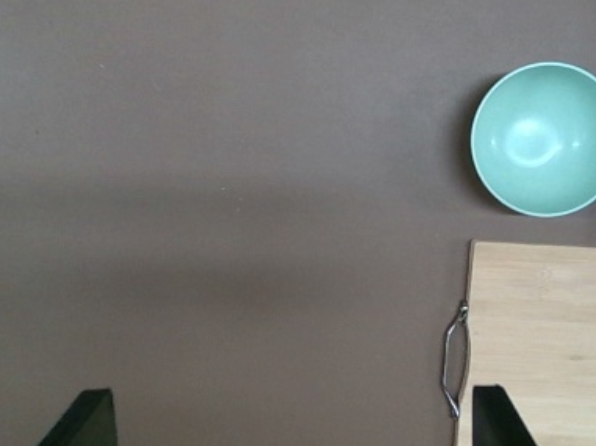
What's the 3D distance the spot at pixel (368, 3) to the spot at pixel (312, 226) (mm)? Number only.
216
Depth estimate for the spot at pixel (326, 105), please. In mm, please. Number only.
566
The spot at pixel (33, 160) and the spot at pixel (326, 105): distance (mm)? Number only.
287
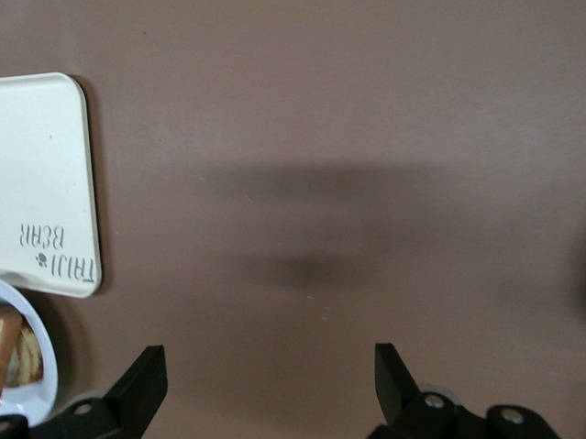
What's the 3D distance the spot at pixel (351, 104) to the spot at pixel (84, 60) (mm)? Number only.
308
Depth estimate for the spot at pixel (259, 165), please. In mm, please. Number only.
343
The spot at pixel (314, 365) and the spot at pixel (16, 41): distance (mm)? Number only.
509
